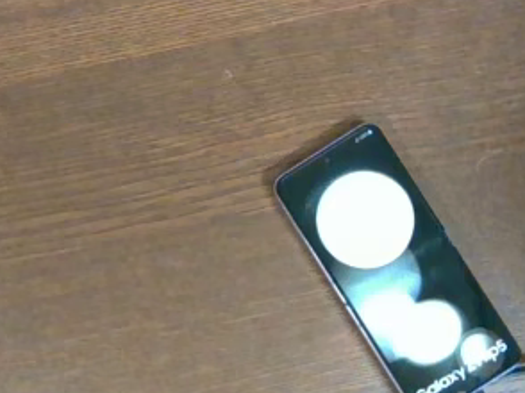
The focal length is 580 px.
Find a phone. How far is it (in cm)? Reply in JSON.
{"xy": [366, 224], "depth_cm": 33.5}
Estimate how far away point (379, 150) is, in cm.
33.8
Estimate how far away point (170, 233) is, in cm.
34.7
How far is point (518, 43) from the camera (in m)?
0.344
